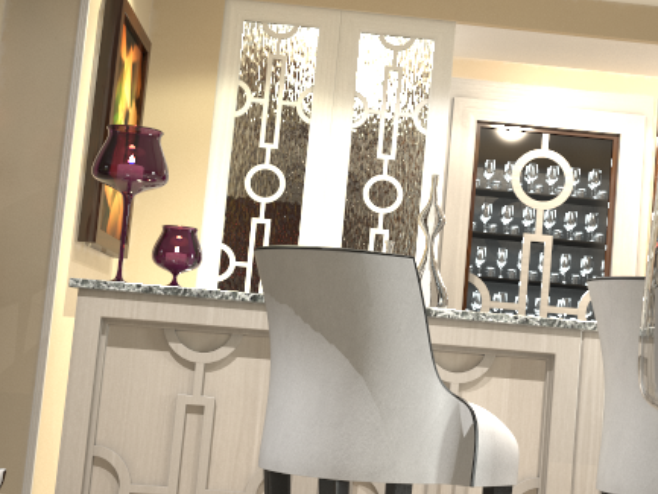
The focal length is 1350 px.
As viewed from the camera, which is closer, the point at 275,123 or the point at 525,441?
the point at 525,441

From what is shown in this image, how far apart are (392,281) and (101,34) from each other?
1684 millimetres

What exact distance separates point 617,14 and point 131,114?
5.68ft

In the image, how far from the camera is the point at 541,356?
3046 millimetres

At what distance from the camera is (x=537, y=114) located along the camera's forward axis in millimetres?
6130

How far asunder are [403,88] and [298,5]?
0.46 m

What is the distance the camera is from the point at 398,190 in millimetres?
4603

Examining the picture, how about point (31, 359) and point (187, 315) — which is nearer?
point (187, 315)

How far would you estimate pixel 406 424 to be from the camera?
7.97ft

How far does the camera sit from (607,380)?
2605mm

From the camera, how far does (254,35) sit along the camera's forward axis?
15.3 feet

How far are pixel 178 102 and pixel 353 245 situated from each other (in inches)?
30.1

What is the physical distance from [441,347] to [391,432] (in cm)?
65

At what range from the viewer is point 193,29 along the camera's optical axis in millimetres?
4634

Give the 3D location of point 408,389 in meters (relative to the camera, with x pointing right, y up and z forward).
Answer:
(0.14, -0.26, 2.43)

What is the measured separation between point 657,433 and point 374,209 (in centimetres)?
224

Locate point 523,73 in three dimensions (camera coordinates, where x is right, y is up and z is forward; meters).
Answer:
(0.90, 0.81, 6.18)

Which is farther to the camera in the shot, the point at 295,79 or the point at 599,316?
the point at 295,79

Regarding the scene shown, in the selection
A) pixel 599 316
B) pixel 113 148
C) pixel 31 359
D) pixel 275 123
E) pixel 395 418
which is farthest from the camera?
pixel 275 123

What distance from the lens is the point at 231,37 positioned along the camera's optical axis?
15.2ft

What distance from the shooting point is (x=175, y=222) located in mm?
4580

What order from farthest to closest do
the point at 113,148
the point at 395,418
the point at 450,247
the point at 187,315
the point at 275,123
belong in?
the point at 450,247 → the point at 275,123 → the point at 113,148 → the point at 187,315 → the point at 395,418

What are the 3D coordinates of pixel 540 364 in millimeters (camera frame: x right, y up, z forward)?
(483, -268, 3056)
